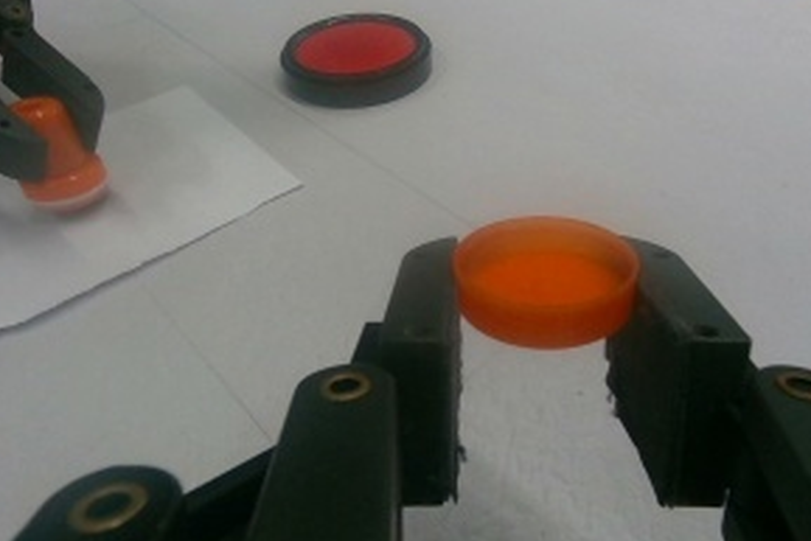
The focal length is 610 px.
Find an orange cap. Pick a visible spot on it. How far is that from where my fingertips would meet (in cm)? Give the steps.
Where the fingertips would meet: pixel (530, 290), depth ≈ 11.2 cm
Orange cap: pixel (71, 189), depth ≈ 20.6 cm
Ahead = object depth - fingertip depth = 20.6 - 11.2 = 9.4 cm
Right of the fingertips ≈ -14.8 cm
Down from the fingertips ≈ -2.9 cm
Straight-line distance = √(ahead² + right² + down²) = √(9.4² + (-14.8)² + (-2.9)²) = 17.8 cm
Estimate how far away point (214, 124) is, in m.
0.26
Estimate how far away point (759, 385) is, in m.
0.07
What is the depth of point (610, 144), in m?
0.24
